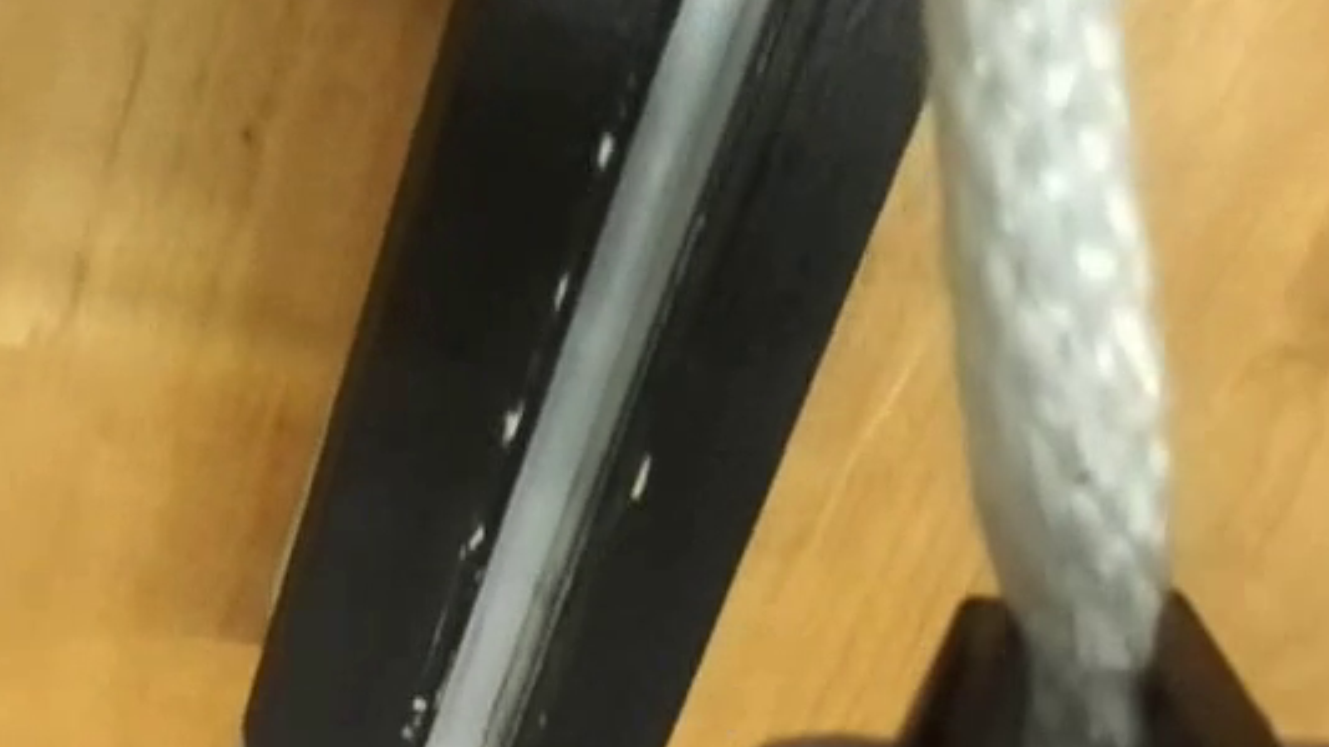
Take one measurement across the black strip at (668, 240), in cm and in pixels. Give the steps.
True span ≈ 6.7 cm
Edge pixels: (405, 163), (845, 293)
Apparent span = √((845 − 405)² + (293 − 163)²) = 459 px
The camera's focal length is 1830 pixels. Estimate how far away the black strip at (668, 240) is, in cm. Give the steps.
Distance from the camera = focal length × true span / apparent span = 1830 × 6.7 / 459 = 26.7 cm
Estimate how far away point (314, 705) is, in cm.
28.3
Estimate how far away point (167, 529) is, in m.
0.325
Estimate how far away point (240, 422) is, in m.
0.320
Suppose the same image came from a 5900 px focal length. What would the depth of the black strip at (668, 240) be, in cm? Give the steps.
Distance from the camera = focal length × true span / apparent span = 5900 × 6.7 / 459 = 86.1 cm
